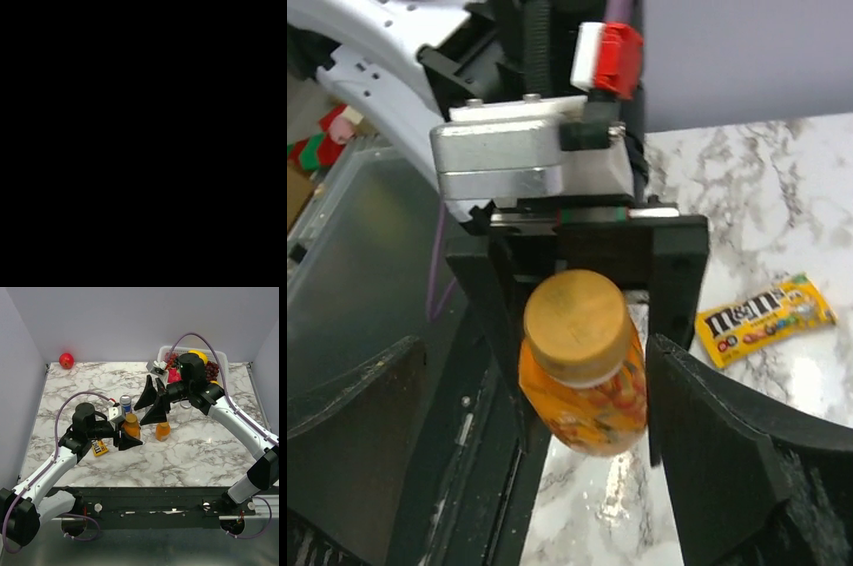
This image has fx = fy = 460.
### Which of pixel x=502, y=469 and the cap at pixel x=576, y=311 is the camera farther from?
Pixel x=502, y=469

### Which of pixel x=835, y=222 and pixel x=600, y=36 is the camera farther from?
Pixel x=835, y=222

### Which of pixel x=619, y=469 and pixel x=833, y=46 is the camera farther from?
Pixel x=833, y=46

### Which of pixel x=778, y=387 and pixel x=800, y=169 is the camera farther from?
Pixel x=800, y=169

